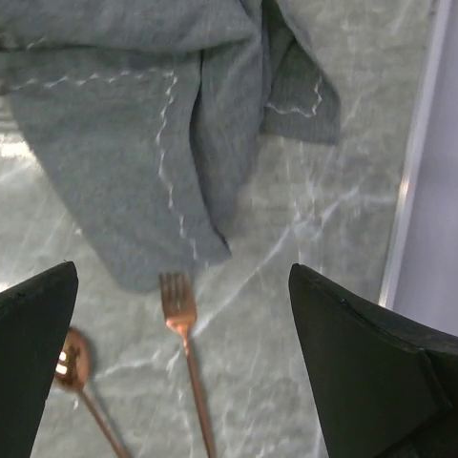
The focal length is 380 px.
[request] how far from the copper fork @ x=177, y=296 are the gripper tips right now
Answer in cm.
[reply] Approximately 17.0 centimeters.
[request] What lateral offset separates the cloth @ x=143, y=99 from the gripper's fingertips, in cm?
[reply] Looks like 3.1 centimeters left.
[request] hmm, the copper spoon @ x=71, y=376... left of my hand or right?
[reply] For the copper spoon @ x=71, y=376, it's left.
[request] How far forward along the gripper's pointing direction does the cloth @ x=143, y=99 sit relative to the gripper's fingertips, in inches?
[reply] It's 5.9 inches.
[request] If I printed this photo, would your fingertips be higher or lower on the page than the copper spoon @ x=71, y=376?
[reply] In the photo, the fingertips appear higher than the copper spoon @ x=71, y=376.
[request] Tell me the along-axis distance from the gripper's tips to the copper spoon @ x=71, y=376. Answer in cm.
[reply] 2.2 centimeters or so.
